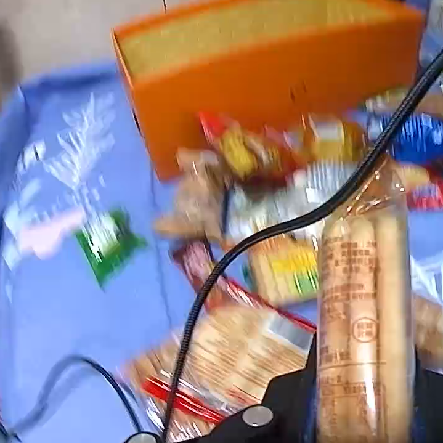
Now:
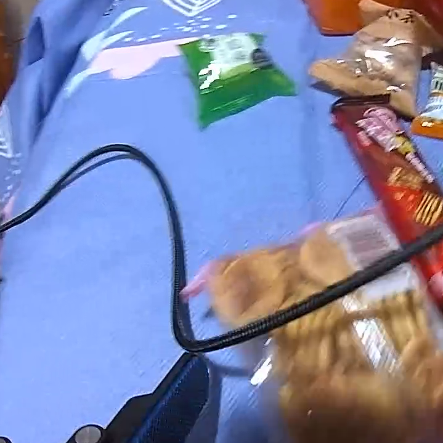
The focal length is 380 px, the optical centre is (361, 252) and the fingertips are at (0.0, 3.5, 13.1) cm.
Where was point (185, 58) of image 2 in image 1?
[77, 239]
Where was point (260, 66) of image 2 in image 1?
[122, 241]
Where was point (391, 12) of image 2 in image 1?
[192, 166]
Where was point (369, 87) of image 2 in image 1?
[190, 229]
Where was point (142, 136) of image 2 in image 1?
[66, 299]
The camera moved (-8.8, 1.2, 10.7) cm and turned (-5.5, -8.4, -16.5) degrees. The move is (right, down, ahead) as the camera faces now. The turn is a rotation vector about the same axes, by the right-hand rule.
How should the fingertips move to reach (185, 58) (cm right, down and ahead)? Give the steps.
Match in image 1: (77, 239)
Lens distortion: too large to triangulate
Depth ≈ 17.8 cm
Right of the camera ≈ -9.9 cm
Down from the camera ≈ -11.0 cm
Offset = (right, down, depth) − fingertips = (-9.9, -11.0, 17.8) − (0.0, 3.5, 13.1) = (-9.9, -14.5, 4.7) cm
Would the fingertips close on that exact spot? no
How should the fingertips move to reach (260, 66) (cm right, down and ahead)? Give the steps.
Match in image 1: (122, 241)
Lens distortion: large, but it has little effect on this depth
Without the rotation = (122, 241) rotated by (5.5, 8.4, 16.5) degrees = (207, 151)
Parallax in y = 151 − 66 = 85 px
Pixels from centre = 151 − 252 = -101 px
Depth = (focal length × move down − pixels from centre × move ahead) ÷ parallax = (380 × 1.2 − (-101) × 10.7) ÷ 85 = (456 − (-1080.7)) ÷ 85 = 1536.7 ÷ 85 = 18.1 cm
Right of the camera ≈ -5.4 cm
Down from the camera ≈ -10.0 cm
Offset = (right, down, depth) − fingertips = (-5.4, -10.0, 18.1) − (0.0, 3.5, 13.1) = (-5.4, -13.5, 5.0) cm
Would the fingertips close on that exact spot? no
